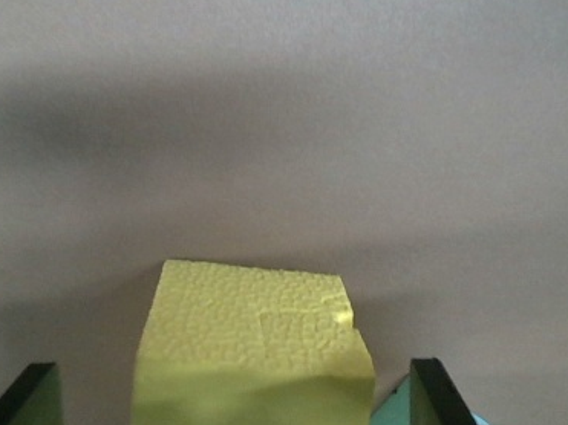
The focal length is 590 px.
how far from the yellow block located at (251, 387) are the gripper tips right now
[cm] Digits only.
2.9
